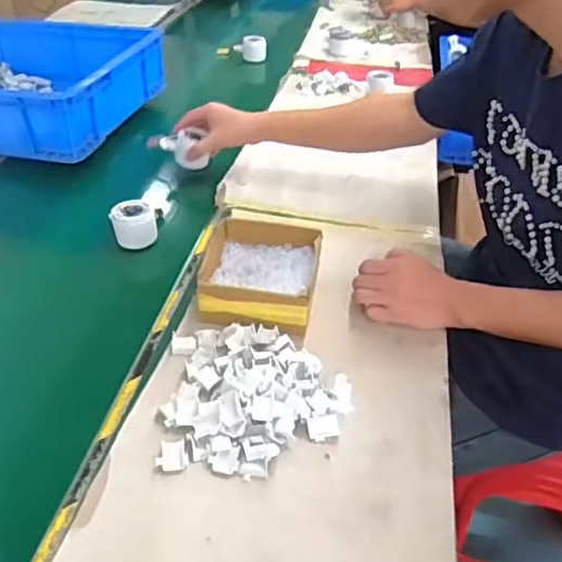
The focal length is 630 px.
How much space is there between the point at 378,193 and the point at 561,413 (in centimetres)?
44.1

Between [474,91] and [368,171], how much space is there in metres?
0.30

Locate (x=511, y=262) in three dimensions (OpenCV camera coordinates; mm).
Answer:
(314, -26, 852)

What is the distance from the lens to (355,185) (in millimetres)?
1059

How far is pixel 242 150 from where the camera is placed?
1.16 metres

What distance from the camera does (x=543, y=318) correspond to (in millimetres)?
723

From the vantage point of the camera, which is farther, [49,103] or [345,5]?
[345,5]

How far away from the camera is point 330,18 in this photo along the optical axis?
205.3 cm

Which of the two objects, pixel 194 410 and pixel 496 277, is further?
pixel 496 277

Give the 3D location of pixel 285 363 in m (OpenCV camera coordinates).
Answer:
(0.005, 0.088, 0.674)

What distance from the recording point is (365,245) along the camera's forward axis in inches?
36.99

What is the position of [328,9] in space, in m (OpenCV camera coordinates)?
(0.159, -0.903, 2.094)

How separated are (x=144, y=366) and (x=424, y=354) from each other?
1.060ft

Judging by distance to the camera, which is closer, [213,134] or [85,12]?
[213,134]

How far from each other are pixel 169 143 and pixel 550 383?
2.322 feet

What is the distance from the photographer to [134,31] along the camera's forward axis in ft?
4.48

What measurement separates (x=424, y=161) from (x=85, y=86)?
24.21 inches

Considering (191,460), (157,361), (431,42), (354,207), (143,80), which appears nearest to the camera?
(191,460)

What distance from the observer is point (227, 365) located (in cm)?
67.6

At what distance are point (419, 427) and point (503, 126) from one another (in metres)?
0.44

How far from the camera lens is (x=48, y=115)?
3.363ft

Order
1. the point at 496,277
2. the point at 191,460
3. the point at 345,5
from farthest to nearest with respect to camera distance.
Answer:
the point at 345,5
the point at 496,277
the point at 191,460

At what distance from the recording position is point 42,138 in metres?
1.05
